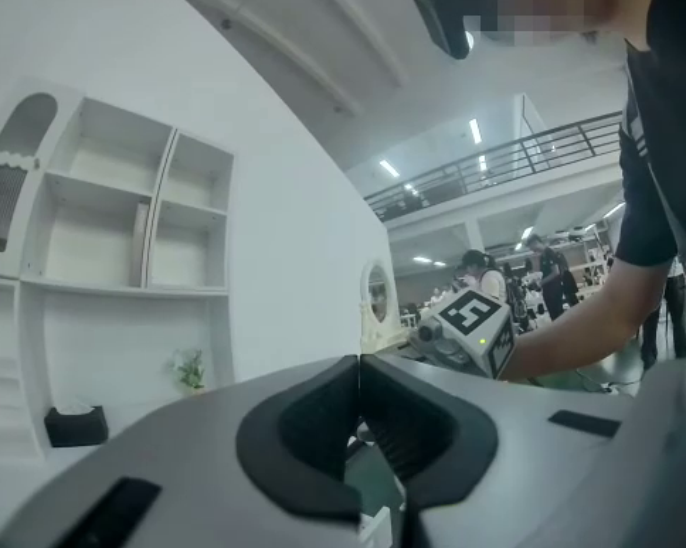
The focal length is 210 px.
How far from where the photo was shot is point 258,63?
295.8 centimetres

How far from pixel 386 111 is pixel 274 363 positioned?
5070 mm

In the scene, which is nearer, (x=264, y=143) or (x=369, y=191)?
(x=264, y=143)

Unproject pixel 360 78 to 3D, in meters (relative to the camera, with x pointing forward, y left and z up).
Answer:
(3.394, -0.327, 4.061)

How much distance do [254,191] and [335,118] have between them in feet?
13.977

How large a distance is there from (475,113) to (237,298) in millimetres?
5482

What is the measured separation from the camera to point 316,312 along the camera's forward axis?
5.034 feet

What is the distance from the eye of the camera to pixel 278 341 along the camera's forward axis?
4.013ft

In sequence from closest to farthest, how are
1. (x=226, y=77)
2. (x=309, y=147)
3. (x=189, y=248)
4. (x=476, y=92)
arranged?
(x=189, y=248) → (x=226, y=77) → (x=309, y=147) → (x=476, y=92)

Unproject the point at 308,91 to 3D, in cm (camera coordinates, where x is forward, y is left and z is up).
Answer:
(368.9, 81.3, 396.7)

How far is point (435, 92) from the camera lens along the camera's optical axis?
327.8 cm

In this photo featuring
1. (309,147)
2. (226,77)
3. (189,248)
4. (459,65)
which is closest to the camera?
(189,248)

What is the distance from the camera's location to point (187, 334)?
0.841m

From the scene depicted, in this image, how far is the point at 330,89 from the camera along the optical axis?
3.602m

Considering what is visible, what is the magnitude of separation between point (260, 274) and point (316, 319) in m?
0.532

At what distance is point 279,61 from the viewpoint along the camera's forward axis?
3.076m

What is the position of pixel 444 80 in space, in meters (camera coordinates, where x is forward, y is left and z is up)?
(3.010, -2.016, 3.874)

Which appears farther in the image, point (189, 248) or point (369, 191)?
point (369, 191)

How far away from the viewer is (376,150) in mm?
4526

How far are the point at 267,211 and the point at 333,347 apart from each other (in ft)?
3.578

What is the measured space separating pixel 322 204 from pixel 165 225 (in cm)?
128.4

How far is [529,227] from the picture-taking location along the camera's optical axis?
3548 millimetres

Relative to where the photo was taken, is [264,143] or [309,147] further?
[309,147]
